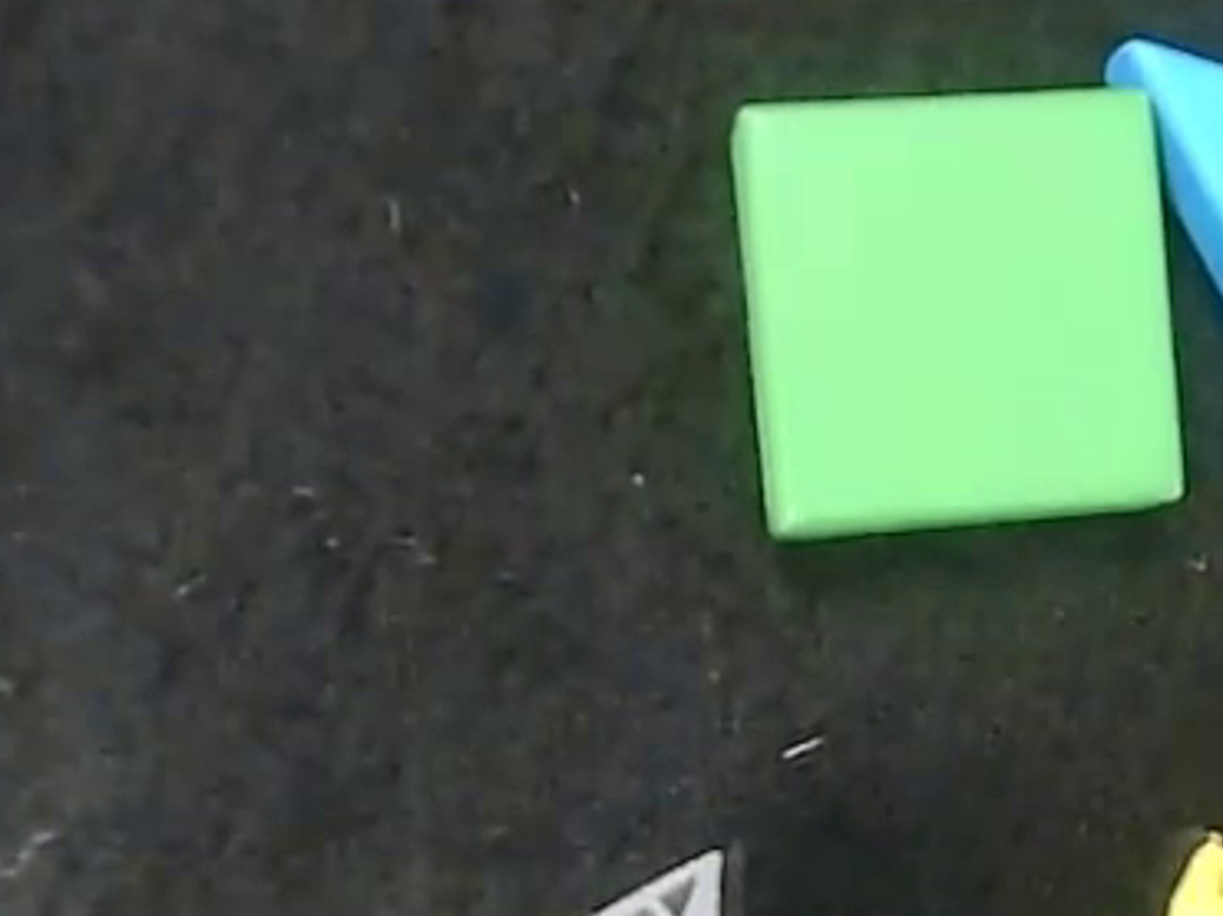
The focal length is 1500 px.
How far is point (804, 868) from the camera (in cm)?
13.9
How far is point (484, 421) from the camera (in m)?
0.134
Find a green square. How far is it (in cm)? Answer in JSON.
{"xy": [953, 252], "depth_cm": 13.0}
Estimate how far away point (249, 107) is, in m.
0.131
